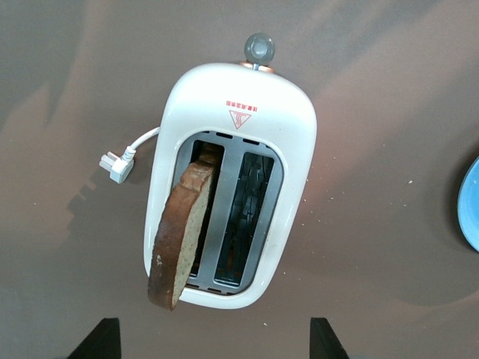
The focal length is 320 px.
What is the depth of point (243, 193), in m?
0.279
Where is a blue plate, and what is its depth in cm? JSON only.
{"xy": [478, 205], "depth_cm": 42.4}
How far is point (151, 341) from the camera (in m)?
0.544
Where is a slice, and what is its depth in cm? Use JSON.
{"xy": [186, 207], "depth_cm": 21.4}
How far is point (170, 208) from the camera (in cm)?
21.3
